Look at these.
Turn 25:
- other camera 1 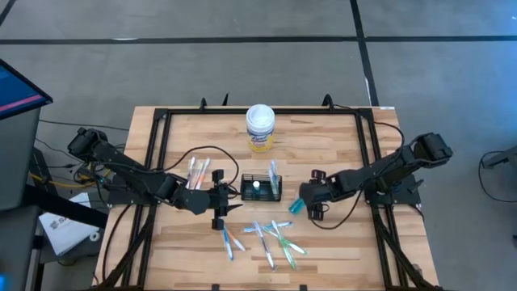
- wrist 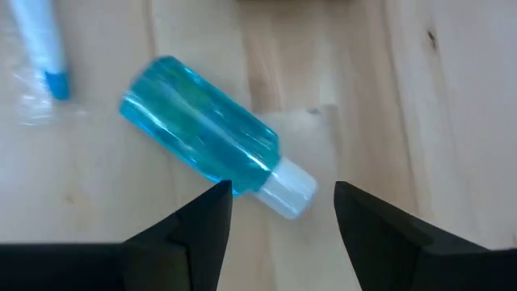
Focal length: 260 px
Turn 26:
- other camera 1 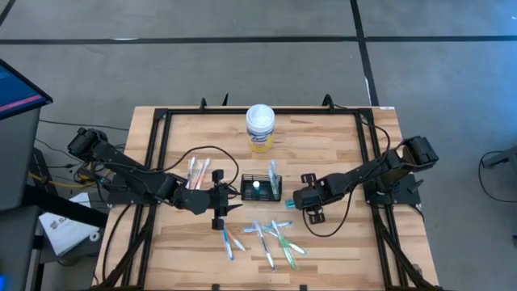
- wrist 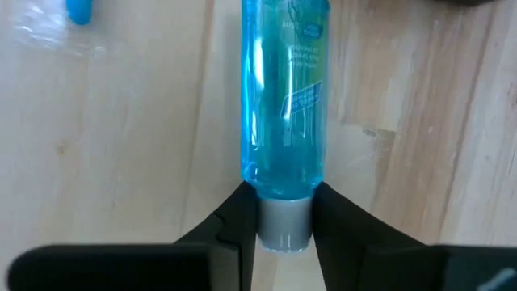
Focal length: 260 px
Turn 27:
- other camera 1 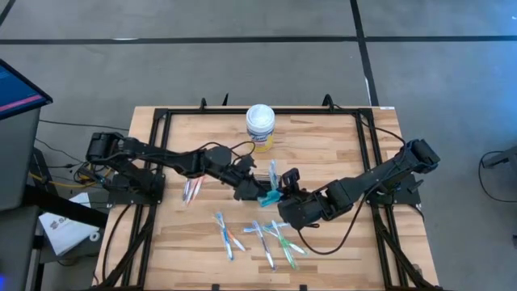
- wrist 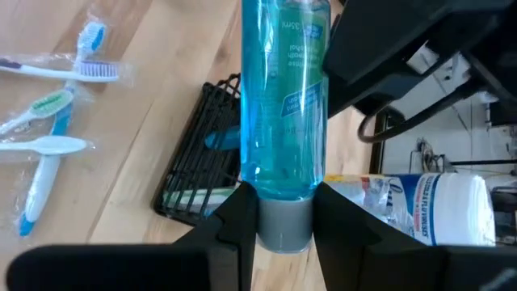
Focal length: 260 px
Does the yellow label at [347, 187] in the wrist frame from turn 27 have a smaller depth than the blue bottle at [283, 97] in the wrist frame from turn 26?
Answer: nope
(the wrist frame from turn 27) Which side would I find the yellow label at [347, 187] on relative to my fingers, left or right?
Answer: right
